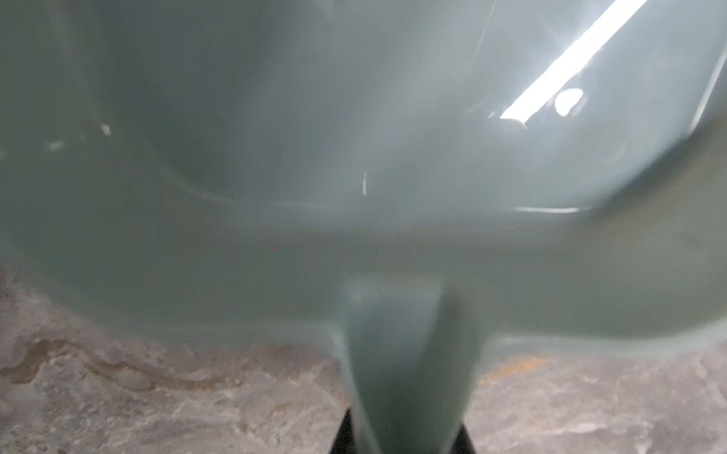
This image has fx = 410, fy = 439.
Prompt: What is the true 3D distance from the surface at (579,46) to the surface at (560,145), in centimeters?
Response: 1.6 centimeters

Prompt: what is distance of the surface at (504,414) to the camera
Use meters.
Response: I'd say 0.109 meters.

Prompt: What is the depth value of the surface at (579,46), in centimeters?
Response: The surface at (579,46) sits about 6.2 centimeters away.

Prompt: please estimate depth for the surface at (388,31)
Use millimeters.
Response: 67 millimeters.

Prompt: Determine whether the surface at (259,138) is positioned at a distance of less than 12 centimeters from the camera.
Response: Yep.

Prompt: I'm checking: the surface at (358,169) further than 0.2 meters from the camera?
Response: Nope.

